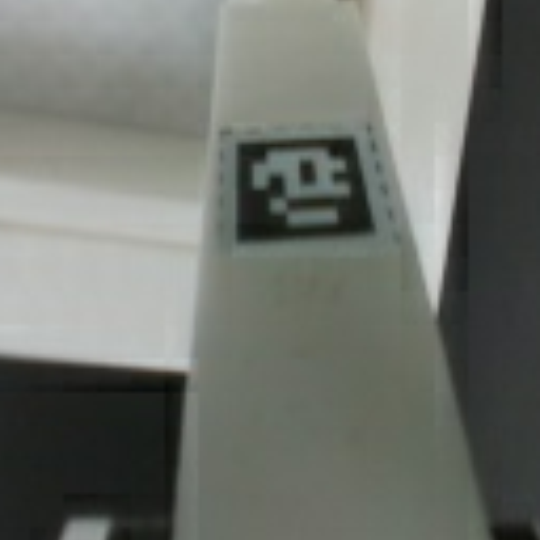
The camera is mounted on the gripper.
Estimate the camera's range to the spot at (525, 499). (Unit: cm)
24.3 cm
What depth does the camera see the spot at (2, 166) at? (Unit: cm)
17.4 cm
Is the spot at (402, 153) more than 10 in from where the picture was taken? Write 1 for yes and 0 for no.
0
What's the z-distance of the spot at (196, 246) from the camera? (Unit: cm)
17.9 cm
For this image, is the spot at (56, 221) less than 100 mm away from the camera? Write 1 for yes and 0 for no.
0
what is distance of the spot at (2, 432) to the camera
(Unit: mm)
220 mm
